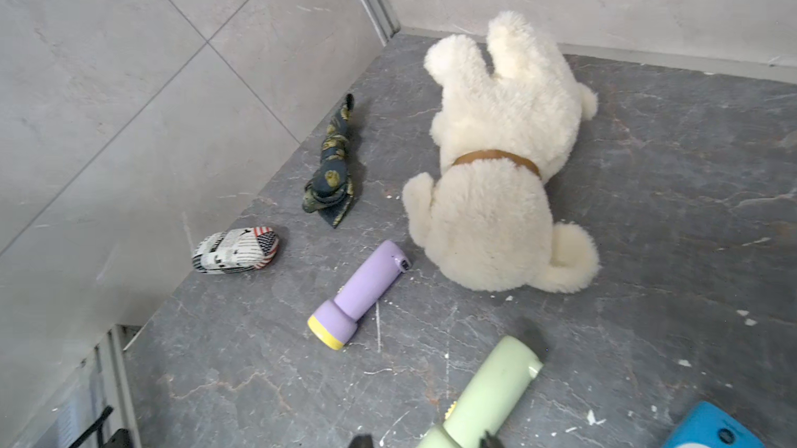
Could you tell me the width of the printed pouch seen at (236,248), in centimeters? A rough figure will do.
6 centimeters, roughly.
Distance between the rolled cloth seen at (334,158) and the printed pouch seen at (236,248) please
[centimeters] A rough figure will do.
Roughly 18 centimeters in a straight line.
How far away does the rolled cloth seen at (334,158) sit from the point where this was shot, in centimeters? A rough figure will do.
It's 50 centimeters away.
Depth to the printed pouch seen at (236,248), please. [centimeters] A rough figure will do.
The camera is 50 centimeters from the printed pouch seen at (236,248).
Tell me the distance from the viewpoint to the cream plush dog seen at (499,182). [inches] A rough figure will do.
The camera is 11 inches from the cream plush dog seen at (499,182).
